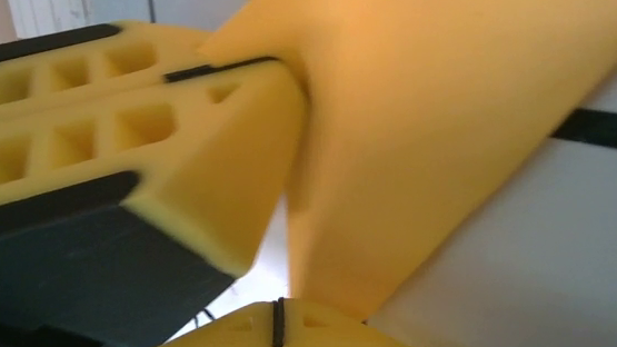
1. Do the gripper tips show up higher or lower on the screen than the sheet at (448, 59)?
lower
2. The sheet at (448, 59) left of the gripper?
nope
